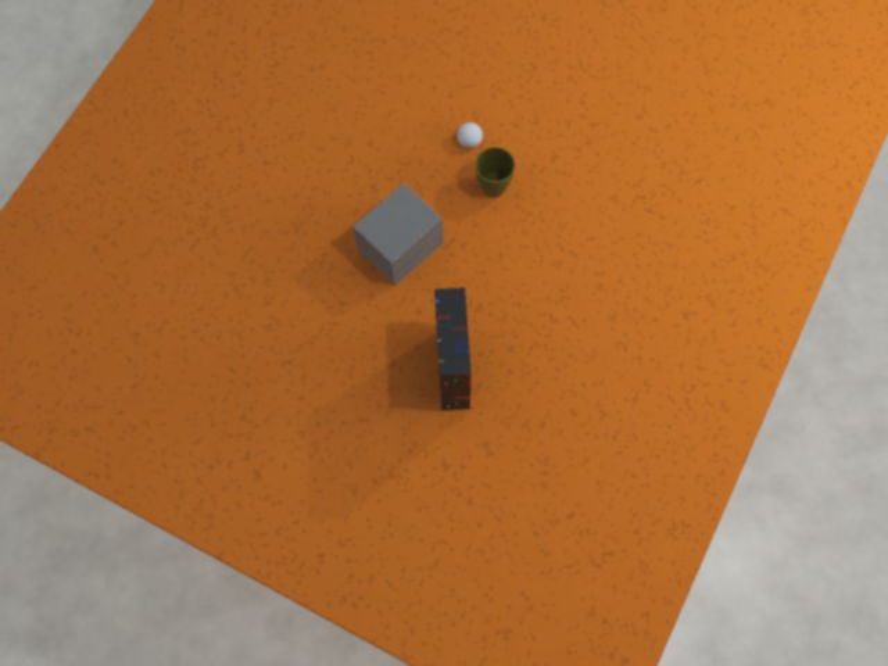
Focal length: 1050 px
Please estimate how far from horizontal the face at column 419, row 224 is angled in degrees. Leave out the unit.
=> 1
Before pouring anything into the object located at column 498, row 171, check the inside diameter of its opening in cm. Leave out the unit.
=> 4.2
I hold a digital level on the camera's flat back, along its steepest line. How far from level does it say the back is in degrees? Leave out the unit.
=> 20
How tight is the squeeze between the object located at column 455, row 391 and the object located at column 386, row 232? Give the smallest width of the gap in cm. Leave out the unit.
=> 7.3
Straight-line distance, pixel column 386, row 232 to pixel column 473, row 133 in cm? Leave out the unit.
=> 17.7
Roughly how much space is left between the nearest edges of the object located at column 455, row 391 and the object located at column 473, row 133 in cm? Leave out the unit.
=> 22.5
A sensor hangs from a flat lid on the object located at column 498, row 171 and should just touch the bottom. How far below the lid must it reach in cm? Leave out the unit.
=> 4.6
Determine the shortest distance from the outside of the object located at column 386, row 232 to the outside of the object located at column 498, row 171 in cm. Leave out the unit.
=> 7.0
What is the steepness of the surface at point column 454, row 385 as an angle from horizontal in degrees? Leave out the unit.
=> 90
